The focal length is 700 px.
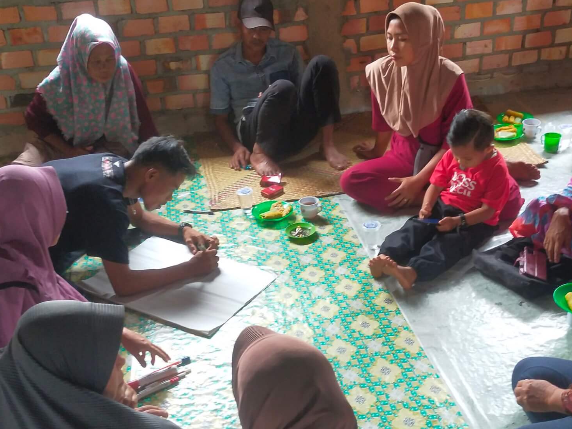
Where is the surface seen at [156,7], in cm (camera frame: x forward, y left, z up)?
(406, 73, 117)

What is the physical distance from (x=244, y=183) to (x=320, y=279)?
1017 millimetres

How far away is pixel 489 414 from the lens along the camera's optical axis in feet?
7.17

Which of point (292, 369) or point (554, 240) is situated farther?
point (554, 240)

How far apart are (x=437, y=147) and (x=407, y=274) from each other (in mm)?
882

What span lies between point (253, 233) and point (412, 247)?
775mm

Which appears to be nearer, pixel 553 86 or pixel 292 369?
pixel 292 369

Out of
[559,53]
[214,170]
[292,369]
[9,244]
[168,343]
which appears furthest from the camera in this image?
[559,53]

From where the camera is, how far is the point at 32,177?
2074 mm

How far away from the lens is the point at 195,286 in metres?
2.88

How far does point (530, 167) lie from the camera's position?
3537 mm

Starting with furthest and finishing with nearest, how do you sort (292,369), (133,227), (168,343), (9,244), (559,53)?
(559,53) > (133,227) > (168,343) > (9,244) > (292,369)

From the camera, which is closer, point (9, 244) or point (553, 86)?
point (9, 244)

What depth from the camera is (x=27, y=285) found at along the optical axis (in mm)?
1922

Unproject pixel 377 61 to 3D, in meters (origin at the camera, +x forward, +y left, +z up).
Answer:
(3.70, -0.48, 0.80)

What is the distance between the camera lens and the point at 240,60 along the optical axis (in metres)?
4.11

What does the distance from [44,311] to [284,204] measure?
2058 millimetres

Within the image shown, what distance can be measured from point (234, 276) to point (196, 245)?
0.73 feet

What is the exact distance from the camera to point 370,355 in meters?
2.47

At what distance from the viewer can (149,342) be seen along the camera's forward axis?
2.34 meters

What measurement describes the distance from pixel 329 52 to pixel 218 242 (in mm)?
1843

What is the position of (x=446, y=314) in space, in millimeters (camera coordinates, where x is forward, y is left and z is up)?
(2669, -623, -387)

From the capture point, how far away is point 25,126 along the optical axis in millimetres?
4250
